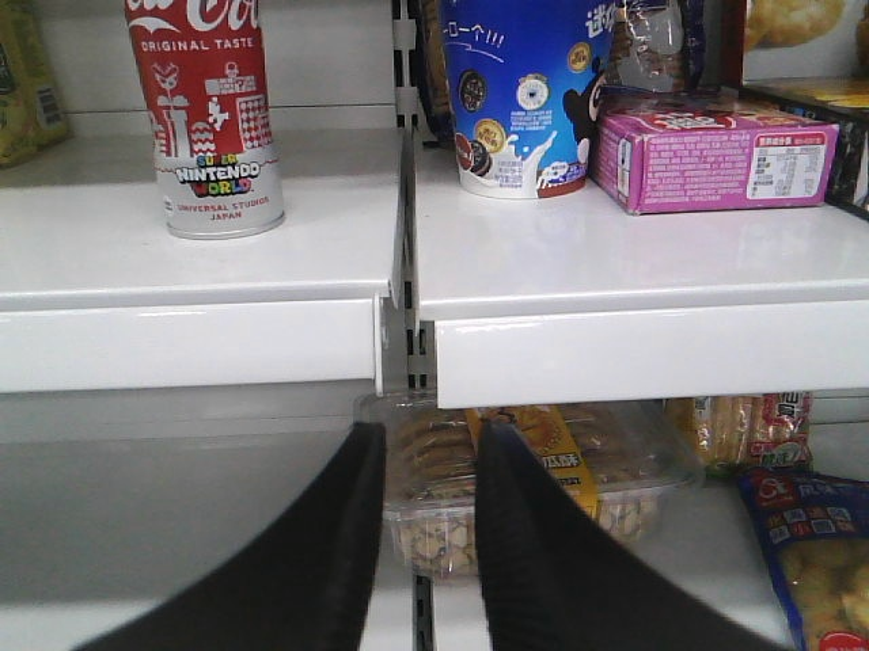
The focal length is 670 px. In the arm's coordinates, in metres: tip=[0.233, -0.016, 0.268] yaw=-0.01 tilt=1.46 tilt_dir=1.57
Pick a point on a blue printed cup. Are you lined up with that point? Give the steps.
Blue printed cup: at (523, 96)
Where the gripper would land if lowered vertically: (437, 533)
Offset right in the picture: about 0.042 m
Offset up in the picture: about 0.227 m
Picture right, in the arm's axes = (cos(yaw), sin(yaw)) = (cos(-0.01), sin(-0.01)) = (1.000, -0.010)
Picture up, in the arm's axes = (-sin(yaw), cos(yaw)) = (0.010, 1.000)
Move = offset right * picture right + offset up * picture up = 0.042 * (1.000, -0.010) + 0.227 * (0.010, 1.000) = (0.044, 0.227) m
Goal = tip + move = (0.233, -0.016) + (0.044, 0.227) = (0.277, 0.211) m
Distance to move = sqrt(0.044^2 + 0.227^2) = 0.231 m
Lined up (within 0.02 m)? 0.231 >= 0.02, so no
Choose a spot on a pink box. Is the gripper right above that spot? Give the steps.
Pink box: at (714, 158)
Where the gripper would land if lowered vertically: (437, 533)
Offset right in the picture: about 0.120 m
Offset up in the picture: about 0.192 m
Picture right, in the arm's axes = (cos(yaw), sin(yaw)) = (cos(-0.01), sin(-0.01)) = (1.000, -0.010)
Picture up, in the arm's axes = (-sin(yaw), cos(yaw)) = (0.010, 1.000)
Move = offset right * picture right + offset up * picture up = 0.120 * (1.000, -0.010) + 0.192 * (0.010, 1.000) = (0.122, 0.191) m
Goal = tip + move = (0.233, -0.016) + (0.122, 0.191) = (0.355, 0.175) m
Distance to move = sqrt(0.122^2 + 0.191^2) = 0.227 m
Lined up (within 0.02 m)? 0.227 >= 0.02, so no
